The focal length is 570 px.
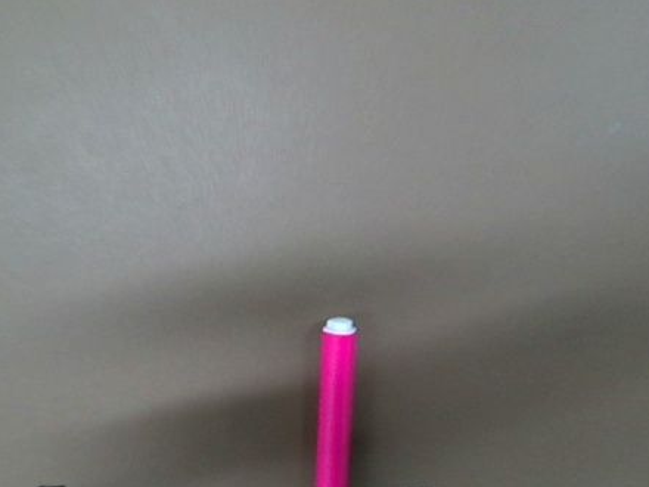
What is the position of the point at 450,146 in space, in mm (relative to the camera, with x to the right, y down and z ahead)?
(58, -44, 276)

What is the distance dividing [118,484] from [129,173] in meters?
0.149

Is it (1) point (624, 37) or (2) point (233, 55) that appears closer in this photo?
(2) point (233, 55)

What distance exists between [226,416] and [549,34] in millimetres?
234

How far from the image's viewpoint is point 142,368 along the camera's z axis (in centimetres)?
25.9

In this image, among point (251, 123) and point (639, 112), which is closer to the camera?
point (251, 123)

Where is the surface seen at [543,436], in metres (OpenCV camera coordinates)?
(0.112, 0.099, 0.296)

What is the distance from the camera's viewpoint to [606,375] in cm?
29.9

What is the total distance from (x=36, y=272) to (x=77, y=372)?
0.050 meters

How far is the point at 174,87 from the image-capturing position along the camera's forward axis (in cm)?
25.3

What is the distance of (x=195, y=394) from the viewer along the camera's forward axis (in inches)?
10.40

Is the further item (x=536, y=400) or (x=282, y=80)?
(x=536, y=400)

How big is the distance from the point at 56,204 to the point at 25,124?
1.44 inches

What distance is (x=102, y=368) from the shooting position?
25.6 centimetres

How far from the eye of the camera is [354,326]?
0.273 m

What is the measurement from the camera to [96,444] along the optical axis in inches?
10.15

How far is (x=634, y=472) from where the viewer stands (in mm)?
306

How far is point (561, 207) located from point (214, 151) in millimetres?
168

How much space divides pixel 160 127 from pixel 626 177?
0.731 ft

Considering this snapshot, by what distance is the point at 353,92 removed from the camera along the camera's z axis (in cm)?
26.6

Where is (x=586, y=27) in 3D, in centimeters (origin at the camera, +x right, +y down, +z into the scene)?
(12.0, -9.9, 28.2)
